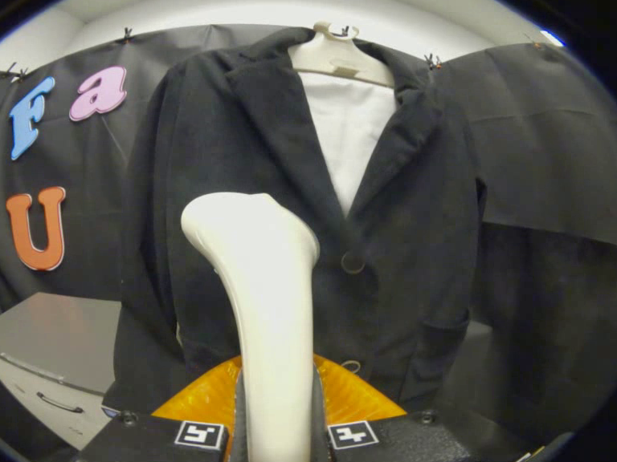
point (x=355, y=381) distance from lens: 10 cm
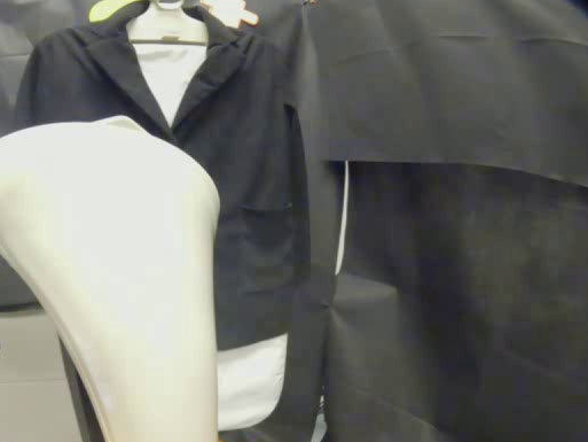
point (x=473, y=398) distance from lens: 64 cm
